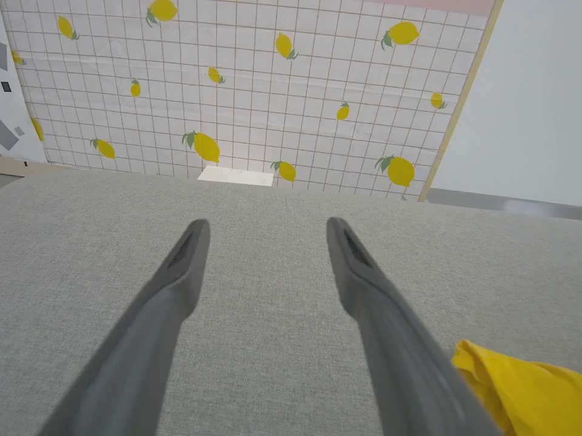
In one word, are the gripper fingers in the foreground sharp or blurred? Blurred
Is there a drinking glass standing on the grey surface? No, there is no drinking glass on the grey surface.
Report the depth value at pixel x=515, y=174. (in cm) 107.8 centimetres
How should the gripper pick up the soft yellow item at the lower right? Pinch a raised fold gently.
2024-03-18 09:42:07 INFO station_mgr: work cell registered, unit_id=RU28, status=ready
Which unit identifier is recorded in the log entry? RU28
